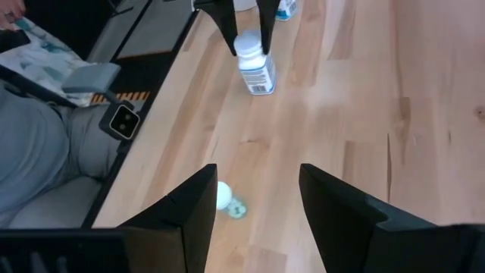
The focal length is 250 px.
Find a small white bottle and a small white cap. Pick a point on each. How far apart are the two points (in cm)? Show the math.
Small white bottle: at (256, 64), depth ~ 31.4 cm
Small white cap: at (224, 192), depth ~ 24.0 cm
Offset across the image ~ 14.9 cm
Depth offset = 31.4 - 24.0 = 7.4 cm
Straight-line distance = sqrt(offset across the image**2 + depth offset**2) = sqrt(14.9**2 + 7.4**2) = 16.6 cm
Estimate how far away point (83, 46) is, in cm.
270.4
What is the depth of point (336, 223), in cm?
7.5
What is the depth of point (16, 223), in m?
0.572
